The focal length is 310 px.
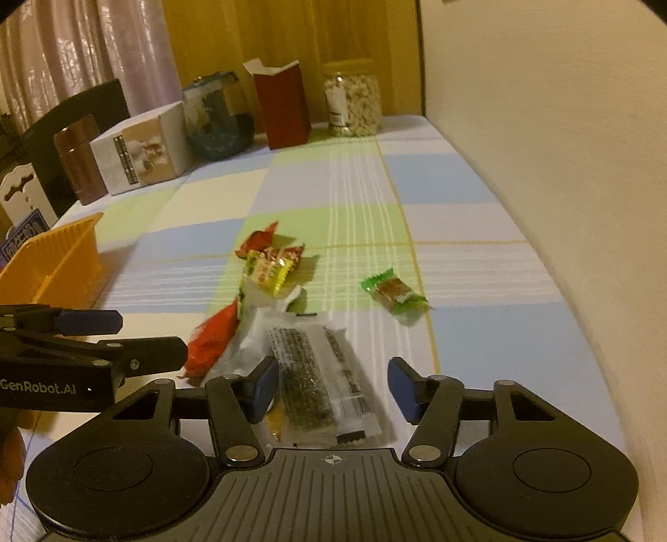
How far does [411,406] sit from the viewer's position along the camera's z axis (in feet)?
0.330

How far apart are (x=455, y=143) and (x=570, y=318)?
1.166ft

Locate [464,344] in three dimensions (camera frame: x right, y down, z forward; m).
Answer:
(0.088, 0.037, 0.193)

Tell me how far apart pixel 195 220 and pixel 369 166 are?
245mm

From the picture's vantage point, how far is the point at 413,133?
492mm

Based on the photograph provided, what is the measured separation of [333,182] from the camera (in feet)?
1.254

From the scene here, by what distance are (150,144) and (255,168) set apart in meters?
0.226

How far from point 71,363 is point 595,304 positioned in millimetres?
304

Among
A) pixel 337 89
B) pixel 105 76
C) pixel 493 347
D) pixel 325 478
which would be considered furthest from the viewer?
pixel 105 76

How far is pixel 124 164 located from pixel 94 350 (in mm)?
555

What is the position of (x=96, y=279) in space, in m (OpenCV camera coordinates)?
(-0.303, -0.012, 0.319)

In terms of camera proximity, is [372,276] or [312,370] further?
[372,276]

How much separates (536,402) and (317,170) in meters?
0.409

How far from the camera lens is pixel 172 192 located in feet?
1.524

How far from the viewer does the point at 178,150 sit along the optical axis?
0.504 meters

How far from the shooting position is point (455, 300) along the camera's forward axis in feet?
0.725

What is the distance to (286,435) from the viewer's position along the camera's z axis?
139 millimetres

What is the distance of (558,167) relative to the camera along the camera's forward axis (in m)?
0.192

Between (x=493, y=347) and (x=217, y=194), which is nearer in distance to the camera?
(x=493, y=347)

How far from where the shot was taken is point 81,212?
512 millimetres

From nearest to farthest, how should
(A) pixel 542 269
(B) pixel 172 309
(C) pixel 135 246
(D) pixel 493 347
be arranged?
1. (D) pixel 493 347
2. (A) pixel 542 269
3. (B) pixel 172 309
4. (C) pixel 135 246

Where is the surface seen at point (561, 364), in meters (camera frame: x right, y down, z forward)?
(0.156, 0.051, 0.165)

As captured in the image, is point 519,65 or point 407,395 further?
point 519,65
